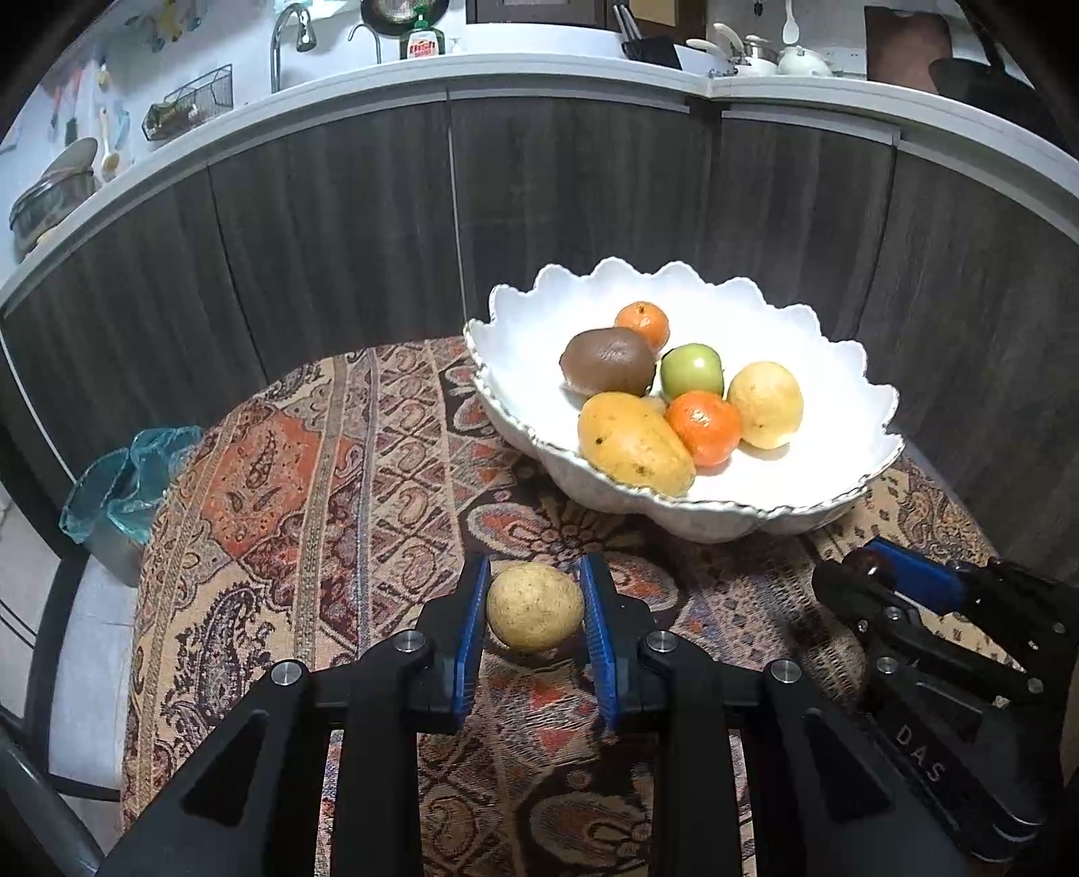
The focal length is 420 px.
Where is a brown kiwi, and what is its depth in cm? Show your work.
Pixel: (609, 361)
Endpoints: (559, 362), (656, 361)
Apparent size = sqrt((656 - 559)**2 + (362 - 361)**2) = 97 px
Real size ~ 6.2 cm
Depth = focal length * real size / apparent size = 420 * 6.2 / 97 = 26.8 cm
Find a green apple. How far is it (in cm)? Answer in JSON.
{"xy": [692, 372], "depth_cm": 24.3}
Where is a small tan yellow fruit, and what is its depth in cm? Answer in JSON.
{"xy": [535, 606], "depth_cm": 9.9}
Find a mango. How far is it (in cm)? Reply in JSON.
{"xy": [634, 442], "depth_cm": 20.2}
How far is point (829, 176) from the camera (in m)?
0.323
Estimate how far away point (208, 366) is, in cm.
60.1
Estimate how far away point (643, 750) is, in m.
0.130
